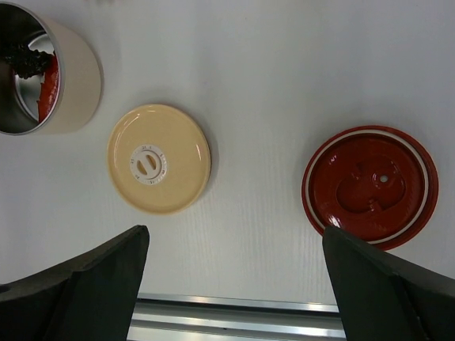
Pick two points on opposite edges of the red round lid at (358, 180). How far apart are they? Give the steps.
Physical size ≈ 11.5 cm
Endpoints: (307, 168), (436, 200)
Size in the image = √((436 − 307)² + (200 − 168)²) = 133 px
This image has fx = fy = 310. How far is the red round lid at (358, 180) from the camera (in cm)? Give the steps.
Depth = focal length × physical size ÷ size in the image = 310 × 11.5 ÷ 133 = 26.8 cm
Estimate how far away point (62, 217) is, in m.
0.370
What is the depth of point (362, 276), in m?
0.103
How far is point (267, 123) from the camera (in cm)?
30.0
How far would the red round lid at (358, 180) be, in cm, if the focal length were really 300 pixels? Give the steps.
Depth = focal length × physical size ÷ size in the image = 300 × 11.5 ÷ 133 = 25.9 cm
